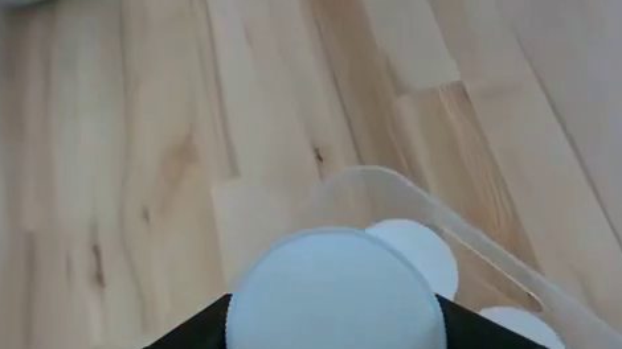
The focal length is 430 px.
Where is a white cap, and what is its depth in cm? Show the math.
Location: (336, 339)
Opposite edges: (226, 339), (445, 339)
Size in the image = 445 - 226 = 219 px
True size ~ 4.4 cm
Distance from the camera = focal length * true size / size in the image = 430 * 4.4 / 219 = 8.6 cm
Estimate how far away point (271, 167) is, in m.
0.277
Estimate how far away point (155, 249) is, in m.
0.271
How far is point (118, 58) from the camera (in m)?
0.326
